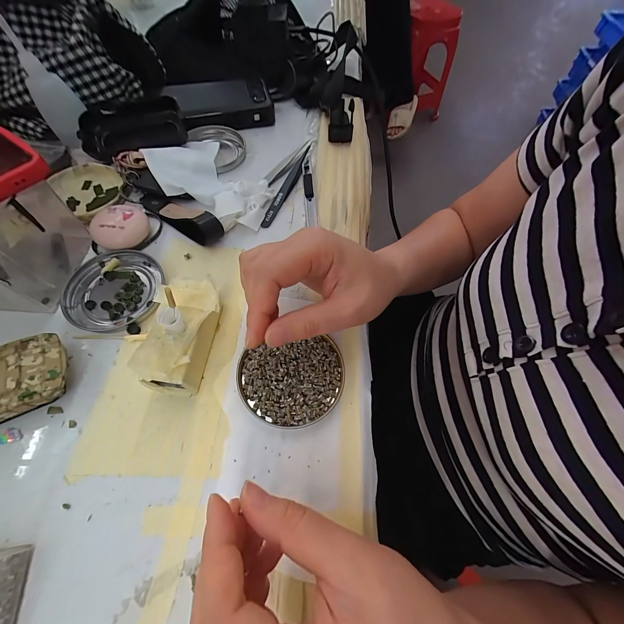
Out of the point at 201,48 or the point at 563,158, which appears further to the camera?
the point at 201,48

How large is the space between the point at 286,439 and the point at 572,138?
0.29m

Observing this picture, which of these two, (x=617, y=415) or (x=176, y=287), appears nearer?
(x=617, y=415)

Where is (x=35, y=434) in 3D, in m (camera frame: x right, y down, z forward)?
(-0.191, 0.085, 0.191)

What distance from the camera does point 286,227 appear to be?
289 mm

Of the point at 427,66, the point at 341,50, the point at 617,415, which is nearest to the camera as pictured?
the point at 617,415

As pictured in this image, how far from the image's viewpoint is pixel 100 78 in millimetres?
308

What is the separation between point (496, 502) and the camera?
0.782 ft

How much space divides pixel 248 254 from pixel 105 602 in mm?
217

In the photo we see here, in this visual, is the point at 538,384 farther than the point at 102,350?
No

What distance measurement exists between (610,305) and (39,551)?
1.149 ft

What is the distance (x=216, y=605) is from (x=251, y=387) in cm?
11.9

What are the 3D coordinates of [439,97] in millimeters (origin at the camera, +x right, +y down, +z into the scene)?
(812, -1369, 1759)

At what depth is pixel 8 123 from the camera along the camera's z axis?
12.49 inches

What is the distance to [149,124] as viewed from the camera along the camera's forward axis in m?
0.32

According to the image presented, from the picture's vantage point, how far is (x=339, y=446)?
196 mm

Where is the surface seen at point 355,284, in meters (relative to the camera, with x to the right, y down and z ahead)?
(0.028, -0.018, 0.178)

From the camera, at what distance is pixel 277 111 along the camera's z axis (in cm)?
39.7

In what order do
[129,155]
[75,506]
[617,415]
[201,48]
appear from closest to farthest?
[617,415]
[75,506]
[129,155]
[201,48]

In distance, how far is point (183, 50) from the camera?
40.9 cm

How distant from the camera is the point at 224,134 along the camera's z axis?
352mm

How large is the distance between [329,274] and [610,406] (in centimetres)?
16.6

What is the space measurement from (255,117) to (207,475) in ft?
1.30
